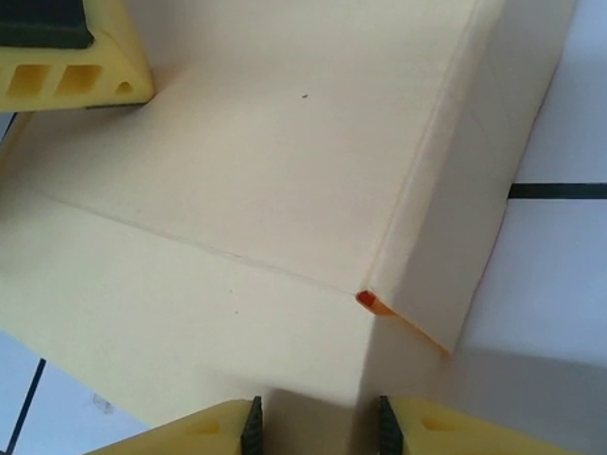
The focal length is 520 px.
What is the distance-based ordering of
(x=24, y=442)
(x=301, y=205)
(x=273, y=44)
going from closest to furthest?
(x=301, y=205)
(x=273, y=44)
(x=24, y=442)

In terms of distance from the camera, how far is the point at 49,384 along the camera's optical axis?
0.583 ft

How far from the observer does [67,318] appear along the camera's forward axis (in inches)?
5.14

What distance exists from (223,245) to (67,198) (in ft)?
0.199

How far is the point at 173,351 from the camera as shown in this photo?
0.356 feet

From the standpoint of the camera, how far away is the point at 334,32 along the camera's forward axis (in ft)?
0.373

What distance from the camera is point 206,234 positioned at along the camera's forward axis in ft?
0.364

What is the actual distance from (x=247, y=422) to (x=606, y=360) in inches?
2.78

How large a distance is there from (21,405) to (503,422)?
0.161 meters

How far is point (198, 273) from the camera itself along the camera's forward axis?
4.29 inches

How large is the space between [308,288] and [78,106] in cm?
7.5

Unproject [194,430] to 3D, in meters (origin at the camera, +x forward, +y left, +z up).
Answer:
(0.078, 0.016, -0.031)

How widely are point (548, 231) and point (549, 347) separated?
0.026 meters

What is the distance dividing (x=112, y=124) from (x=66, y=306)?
5.1cm

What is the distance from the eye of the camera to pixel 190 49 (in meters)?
0.140

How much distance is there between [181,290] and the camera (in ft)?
0.363

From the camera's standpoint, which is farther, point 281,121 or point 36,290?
point 36,290

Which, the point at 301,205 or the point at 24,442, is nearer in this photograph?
the point at 301,205

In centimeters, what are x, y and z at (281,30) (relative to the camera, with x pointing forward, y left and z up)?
(12.3, 0.5, 4.6)

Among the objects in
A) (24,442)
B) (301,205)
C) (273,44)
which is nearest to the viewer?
(301,205)

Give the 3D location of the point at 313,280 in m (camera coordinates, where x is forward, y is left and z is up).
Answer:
(0.094, -0.002, -0.009)

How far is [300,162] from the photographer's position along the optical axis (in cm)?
10.5

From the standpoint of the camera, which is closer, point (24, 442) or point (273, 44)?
point (273, 44)
